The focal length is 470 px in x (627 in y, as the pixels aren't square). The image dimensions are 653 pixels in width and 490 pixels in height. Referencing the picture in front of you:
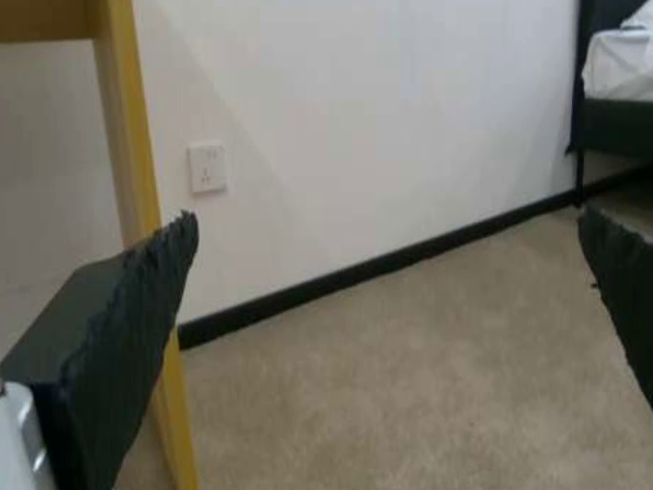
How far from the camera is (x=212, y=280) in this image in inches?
48.46

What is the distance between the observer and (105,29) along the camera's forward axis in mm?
674

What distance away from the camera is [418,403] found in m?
0.95

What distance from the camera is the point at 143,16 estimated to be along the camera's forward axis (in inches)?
41.42

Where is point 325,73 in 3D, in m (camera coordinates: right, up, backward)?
(-0.002, 0.349, -1.269)

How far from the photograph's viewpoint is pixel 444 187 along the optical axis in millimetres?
1540

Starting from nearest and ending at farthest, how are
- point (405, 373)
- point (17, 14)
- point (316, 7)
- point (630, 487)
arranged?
point (630, 487), point (17, 14), point (405, 373), point (316, 7)

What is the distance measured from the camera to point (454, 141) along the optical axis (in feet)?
5.00

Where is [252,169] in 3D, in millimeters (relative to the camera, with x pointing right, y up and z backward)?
(-189, 147, -1228)

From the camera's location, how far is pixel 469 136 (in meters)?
1.55

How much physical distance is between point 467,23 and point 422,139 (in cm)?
31.4

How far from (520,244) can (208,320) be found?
1.06m

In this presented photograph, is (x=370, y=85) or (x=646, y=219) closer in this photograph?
(x=370, y=85)

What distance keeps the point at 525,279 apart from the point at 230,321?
0.85 meters

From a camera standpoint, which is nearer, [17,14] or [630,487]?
[630,487]

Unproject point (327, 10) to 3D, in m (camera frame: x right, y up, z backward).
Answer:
(0.005, 0.470, -1.239)

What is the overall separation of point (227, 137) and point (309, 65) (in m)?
0.26

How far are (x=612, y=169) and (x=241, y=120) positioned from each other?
1.62m

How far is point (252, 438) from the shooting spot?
0.91 m

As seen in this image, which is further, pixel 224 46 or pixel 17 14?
pixel 224 46

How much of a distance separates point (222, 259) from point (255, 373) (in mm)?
257

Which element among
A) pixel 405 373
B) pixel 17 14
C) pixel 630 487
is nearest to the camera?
pixel 630 487

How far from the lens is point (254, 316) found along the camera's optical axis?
4.252ft
